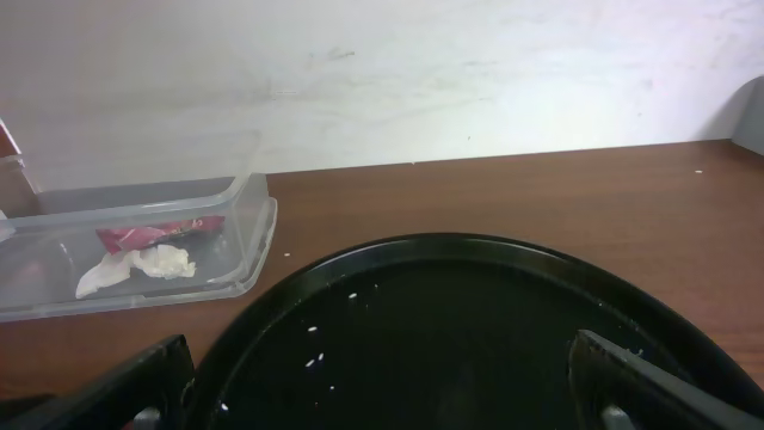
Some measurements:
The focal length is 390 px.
hmm, the red wrapper @ <123, 239>... left of my hand or right?
A. left
B. right
Answer: A. left
Is the red wrapper @ <123, 239> still farther away than 0.35 m along the line the tool tip is pointing?
A. No
B. Yes
Answer: A. No
